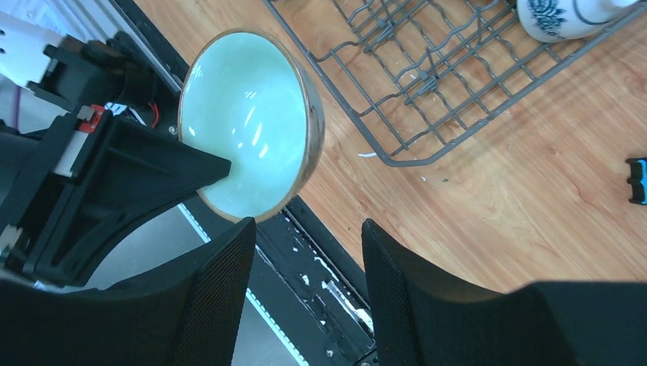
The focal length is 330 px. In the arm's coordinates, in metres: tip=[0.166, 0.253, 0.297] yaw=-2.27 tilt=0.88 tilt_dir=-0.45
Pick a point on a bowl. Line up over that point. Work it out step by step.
Bowl: at (250, 114)
Going straight down, the gripper lands at: (378, 192)
Gap right in the image ≈ -0.070 m
Gap up in the image ≈ 0.066 m
Image right, in the arm's axes = (cos(yaw), sin(yaw)) = (cos(-2.27), sin(-2.27)) = (-0.644, -0.765)
Image up, in the arm's axes = (-sin(yaw), cos(yaw)) = (0.765, -0.644)
Move = gap right * image right + gap up * image up = -0.070 * (-0.644, -0.765) + 0.066 * (0.765, -0.644) = (0.096, 0.011) m
New position = tip + move = (0.166, 0.253) + (0.096, 0.011) = (0.262, 0.264) m
Distance to move = sqrt(0.096^2 + 0.011^2) = 0.097 m
Lined up before the move (within 0.02 m)? 0.097 >= 0.02, so no
